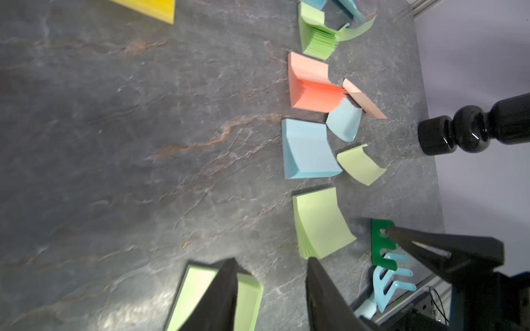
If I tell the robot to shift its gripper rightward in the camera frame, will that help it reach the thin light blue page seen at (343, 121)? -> yes
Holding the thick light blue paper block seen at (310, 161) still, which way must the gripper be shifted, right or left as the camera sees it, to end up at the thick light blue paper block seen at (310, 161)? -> right
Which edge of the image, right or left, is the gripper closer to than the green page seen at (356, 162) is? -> left
